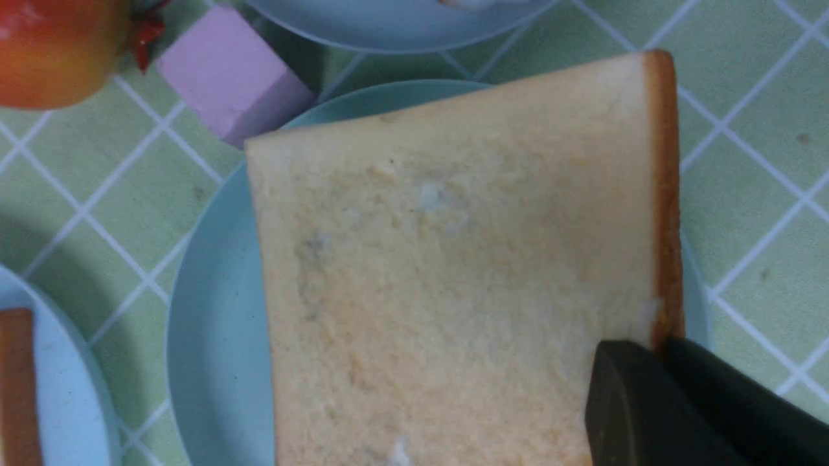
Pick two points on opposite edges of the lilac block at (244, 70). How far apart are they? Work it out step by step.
Real span ≈ 3.4 cm
Edge pixels: (197, 115), (271, 47)
Span in pixels = √((271 - 197)² + (115 - 47)²) = 100 px
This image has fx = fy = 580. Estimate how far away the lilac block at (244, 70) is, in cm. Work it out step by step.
Depth = focal length × real span / span in pixels = 580 × 3.4 / 100 = 19.7 cm
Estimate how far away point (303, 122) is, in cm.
20.9
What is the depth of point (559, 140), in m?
0.11
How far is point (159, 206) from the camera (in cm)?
24.0
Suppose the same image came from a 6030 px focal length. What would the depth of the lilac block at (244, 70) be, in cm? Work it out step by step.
Depth = focal length × real span / span in pixels = 6030 × 3.4 / 100 = 205.0 cm
